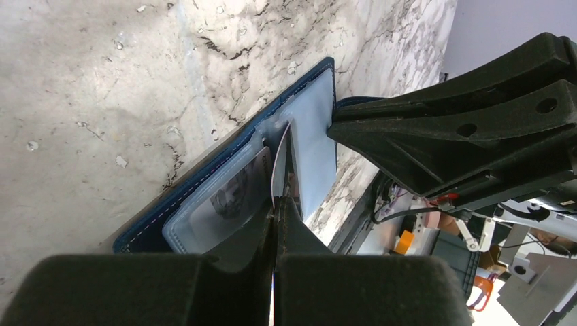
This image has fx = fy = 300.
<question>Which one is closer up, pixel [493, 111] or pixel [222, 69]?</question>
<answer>pixel [222, 69]</answer>
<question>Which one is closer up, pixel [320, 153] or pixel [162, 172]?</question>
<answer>pixel [162, 172]</answer>
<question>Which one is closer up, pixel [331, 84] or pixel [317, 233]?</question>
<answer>pixel [331, 84]</answer>
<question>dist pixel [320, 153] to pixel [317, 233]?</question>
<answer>10.6 centimeters</answer>
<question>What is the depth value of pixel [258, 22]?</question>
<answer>12.6 centimeters</answer>
